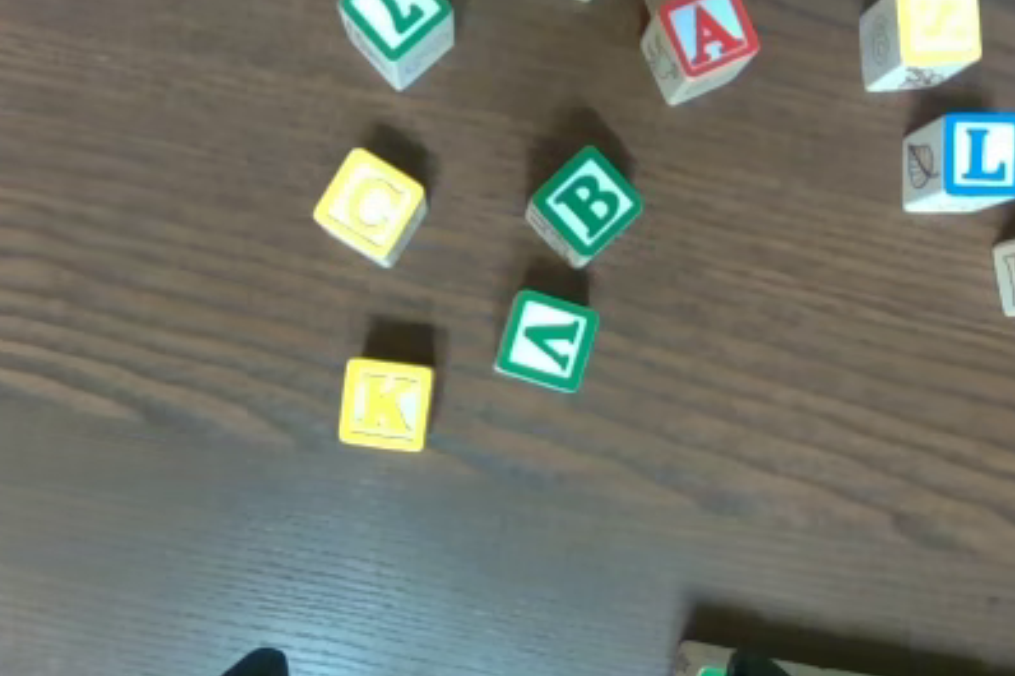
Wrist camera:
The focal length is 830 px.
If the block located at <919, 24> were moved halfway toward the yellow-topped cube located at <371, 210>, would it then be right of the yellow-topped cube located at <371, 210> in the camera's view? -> yes
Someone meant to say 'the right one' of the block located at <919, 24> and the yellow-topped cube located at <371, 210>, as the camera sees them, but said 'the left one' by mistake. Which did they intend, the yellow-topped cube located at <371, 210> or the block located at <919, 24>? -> the block
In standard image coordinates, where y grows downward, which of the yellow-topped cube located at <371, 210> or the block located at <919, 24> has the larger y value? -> the yellow-topped cube
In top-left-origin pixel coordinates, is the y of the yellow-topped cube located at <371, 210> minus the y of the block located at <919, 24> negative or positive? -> positive
